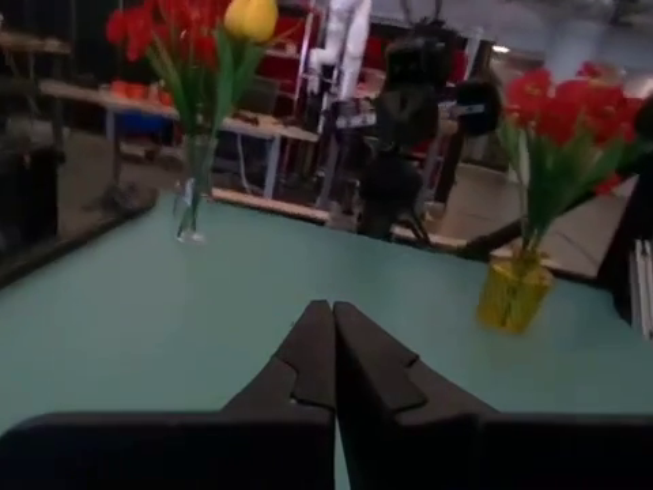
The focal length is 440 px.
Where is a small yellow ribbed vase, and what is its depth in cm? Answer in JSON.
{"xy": [518, 281], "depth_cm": 50.2}
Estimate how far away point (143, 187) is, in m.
3.57
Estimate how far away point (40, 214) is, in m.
2.40
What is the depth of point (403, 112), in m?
0.48
